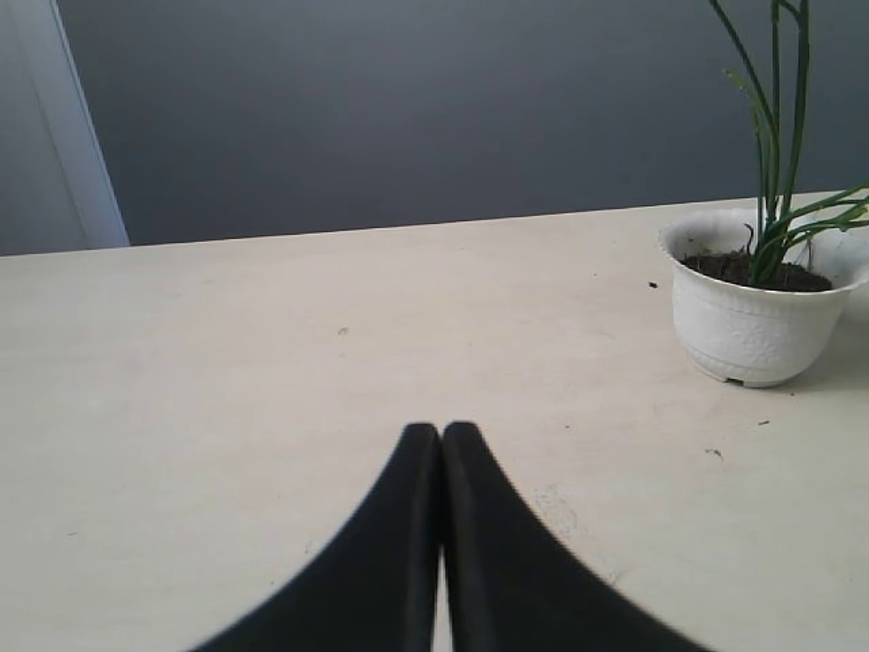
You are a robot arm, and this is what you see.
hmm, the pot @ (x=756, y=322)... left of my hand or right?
Right.
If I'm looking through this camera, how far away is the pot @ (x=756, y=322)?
Depth: 421mm.
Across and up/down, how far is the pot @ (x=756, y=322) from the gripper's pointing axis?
Move the gripper 201mm to the right and 92mm down.
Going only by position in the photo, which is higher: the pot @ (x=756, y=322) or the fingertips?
In the photo, the pot @ (x=756, y=322) appears higher than the fingertips.
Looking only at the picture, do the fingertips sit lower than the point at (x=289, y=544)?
No.
